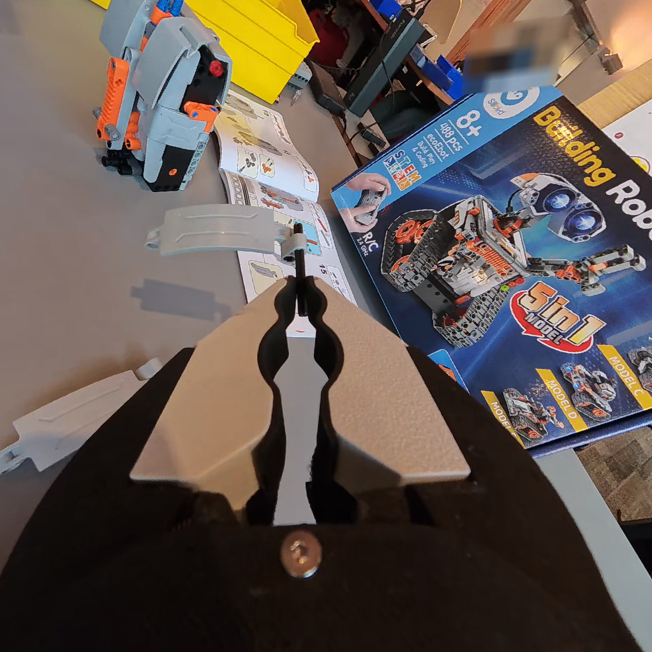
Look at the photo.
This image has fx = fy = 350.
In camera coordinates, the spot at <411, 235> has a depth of 0.345 m.
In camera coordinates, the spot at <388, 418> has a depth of 0.077 m.
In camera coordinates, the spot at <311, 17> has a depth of 3.190 m.
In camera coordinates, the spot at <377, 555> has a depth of 0.052 m.
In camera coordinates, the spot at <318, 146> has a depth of 0.513 m.
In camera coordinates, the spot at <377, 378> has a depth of 0.087 m.
